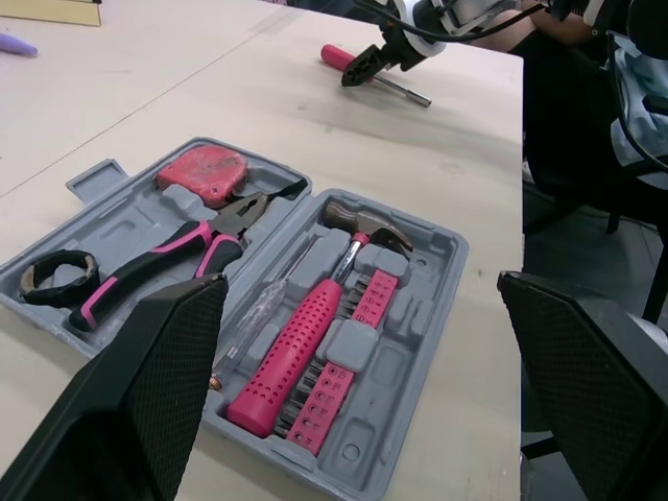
**Could you estimate how far the spot at (598, 344) is from the camera, in millimetres?**
approximately 65 mm

**Does the spot at (571, 308) appear deeper in the image than the spot at (224, 420)? Return a boolean.**
false

**Compared with the spot at (508, 477), is the spot at (72, 269) farther from the camera? Return a boolean.**
true

